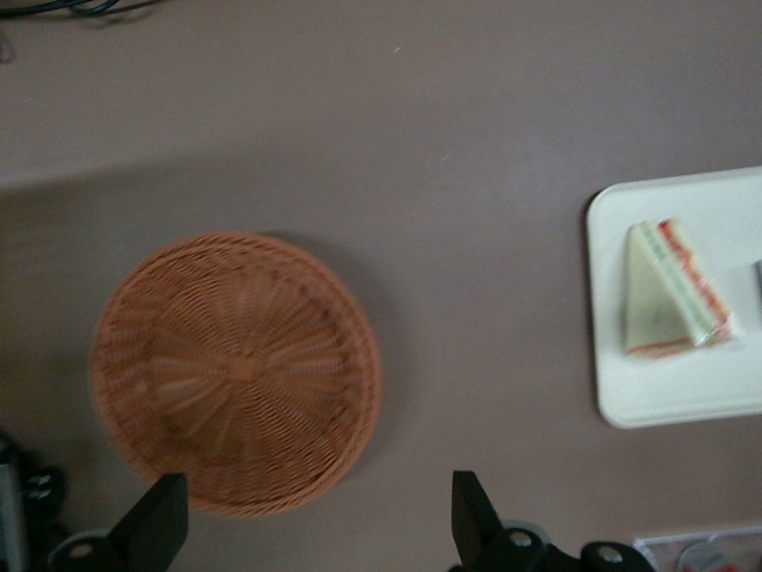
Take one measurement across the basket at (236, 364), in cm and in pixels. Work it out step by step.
True span ≈ 28.7 cm
Edge pixels: (112, 298), (364, 446)
Span in the image = √((364 - 112)² + (446 - 298)²) = 292 px
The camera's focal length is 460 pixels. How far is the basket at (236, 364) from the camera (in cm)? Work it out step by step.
Depth = focal length · true span / span in the image = 460 · 28.7 / 292 = 45.2 cm
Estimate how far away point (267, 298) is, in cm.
48.6
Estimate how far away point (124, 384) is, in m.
0.47
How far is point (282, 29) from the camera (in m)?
0.48
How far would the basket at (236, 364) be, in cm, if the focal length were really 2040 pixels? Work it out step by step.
Depth = focal length · true span / span in the image = 2040 · 28.7 / 292 = 200.5 cm
